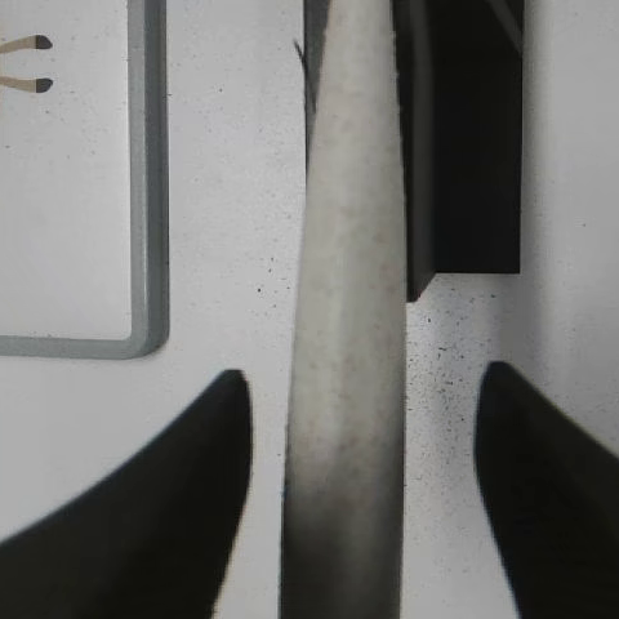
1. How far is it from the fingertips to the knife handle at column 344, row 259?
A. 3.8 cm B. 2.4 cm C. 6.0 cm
A.
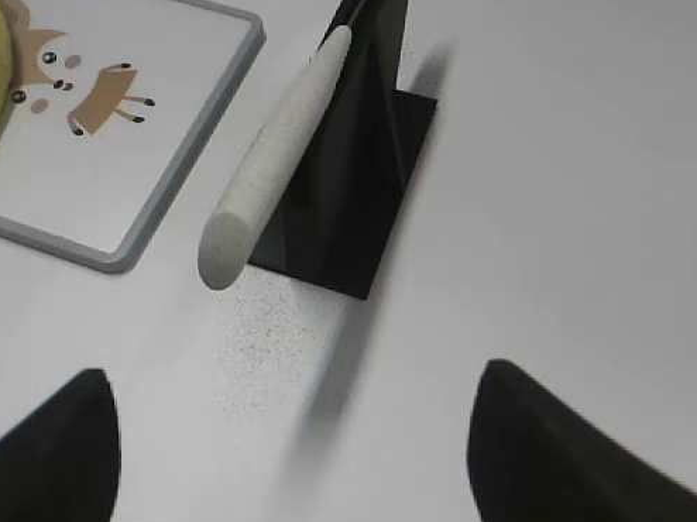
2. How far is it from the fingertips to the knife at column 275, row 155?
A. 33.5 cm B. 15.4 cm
B.
